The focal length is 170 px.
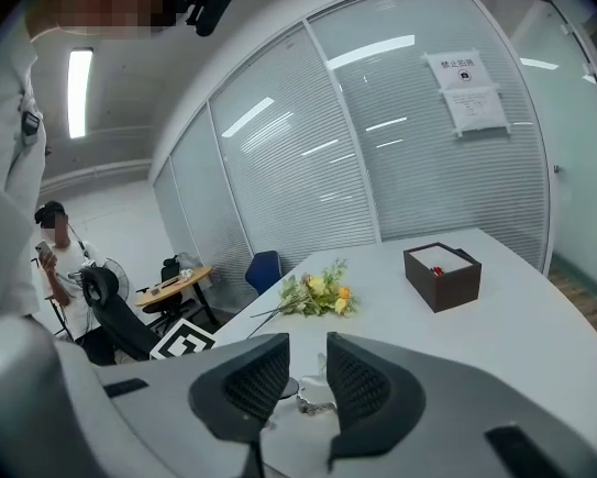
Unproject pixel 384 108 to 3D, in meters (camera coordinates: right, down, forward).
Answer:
(0.445, -0.712, 0.714)

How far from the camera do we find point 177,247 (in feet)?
8.539

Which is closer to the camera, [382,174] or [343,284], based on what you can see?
[343,284]

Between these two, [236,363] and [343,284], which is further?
[343,284]

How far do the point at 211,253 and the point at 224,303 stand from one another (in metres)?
0.825

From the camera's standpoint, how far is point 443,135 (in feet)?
1.982

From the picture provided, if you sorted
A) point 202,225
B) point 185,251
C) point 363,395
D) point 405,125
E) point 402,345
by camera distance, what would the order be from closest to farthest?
point 363,395
point 402,345
point 405,125
point 202,225
point 185,251

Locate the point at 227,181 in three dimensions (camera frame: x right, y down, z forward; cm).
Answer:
(-64.6, -52.4, 143.0)

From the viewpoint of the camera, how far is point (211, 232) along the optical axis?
71.94 inches

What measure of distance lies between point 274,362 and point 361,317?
371 mm

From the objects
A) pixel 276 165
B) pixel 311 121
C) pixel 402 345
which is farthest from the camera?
pixel 276 165

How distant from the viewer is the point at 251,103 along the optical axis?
43.17 inches

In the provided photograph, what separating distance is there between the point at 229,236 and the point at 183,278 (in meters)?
0.768

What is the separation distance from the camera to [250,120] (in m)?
1.143

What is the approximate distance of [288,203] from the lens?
1184 millimetres

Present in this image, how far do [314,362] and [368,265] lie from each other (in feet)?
1.602

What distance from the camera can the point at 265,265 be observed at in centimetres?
133.3

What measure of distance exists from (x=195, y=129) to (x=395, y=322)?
2279 mm

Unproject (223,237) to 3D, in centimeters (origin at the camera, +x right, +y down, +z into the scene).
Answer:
(-80.9, -2.1, 172.8)

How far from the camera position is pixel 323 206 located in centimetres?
105.3

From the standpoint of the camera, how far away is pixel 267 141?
3.684 feet

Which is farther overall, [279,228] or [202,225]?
[202,225]

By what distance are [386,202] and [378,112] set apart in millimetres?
502
